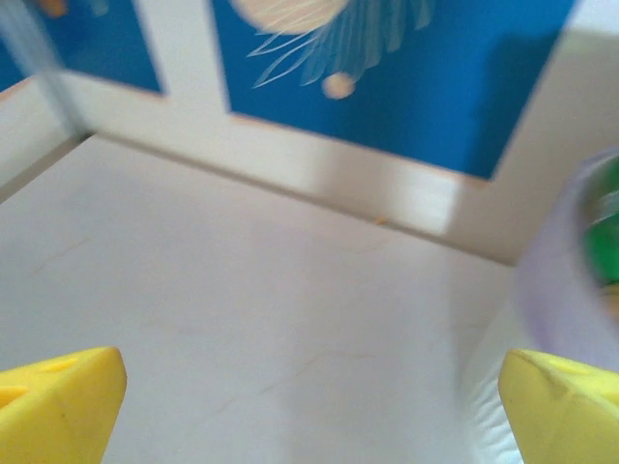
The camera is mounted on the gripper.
Question: How much distance separates the camera from the tall white round plastic bin at [553, 290]?
A: 33.3 cm
B: 15.8 cm
C: 23.0 cm
D: 10.9 cm
Answer: C

Question: Is the tall white round plastic bin at [553, 290] further left than the gripper is?
A: No
B: Yes
Answer: A

